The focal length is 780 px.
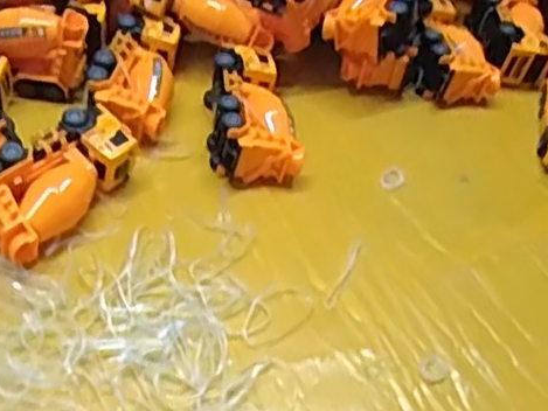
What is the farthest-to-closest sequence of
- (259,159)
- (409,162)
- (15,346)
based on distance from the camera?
(409,162)
(259,159)
(15,346)

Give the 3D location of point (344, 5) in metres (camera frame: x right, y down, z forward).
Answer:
(0.050, -0.142, 0.557)

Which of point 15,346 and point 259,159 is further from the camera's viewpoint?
point 259,159

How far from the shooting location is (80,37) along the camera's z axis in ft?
1.671

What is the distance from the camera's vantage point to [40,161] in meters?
0.440

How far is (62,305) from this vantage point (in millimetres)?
407

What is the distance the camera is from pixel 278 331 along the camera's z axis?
1.380 ft

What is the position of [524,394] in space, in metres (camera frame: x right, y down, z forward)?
(0.131, 0.099, 0.417)

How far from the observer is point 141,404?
0.376 meters

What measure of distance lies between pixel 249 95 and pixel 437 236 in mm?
153

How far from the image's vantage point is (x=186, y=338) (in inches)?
15.82

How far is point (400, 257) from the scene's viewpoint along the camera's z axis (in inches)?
18.79

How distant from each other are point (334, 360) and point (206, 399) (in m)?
0.073

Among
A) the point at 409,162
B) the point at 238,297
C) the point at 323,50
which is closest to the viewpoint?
the point at 238,297

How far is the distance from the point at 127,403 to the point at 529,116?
0.389 metres

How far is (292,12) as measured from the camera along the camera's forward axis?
53.1 cm

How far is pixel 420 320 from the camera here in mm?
443

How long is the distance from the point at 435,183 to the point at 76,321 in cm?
26.0

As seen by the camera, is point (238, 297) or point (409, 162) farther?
point (409, 162)

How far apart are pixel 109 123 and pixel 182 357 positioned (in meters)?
0.155

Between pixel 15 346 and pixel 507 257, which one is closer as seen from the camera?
pixel 15 346

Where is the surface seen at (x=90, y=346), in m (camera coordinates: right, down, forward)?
(-0.092, 0.071, 0.391)

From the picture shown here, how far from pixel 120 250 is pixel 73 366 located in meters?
0.081
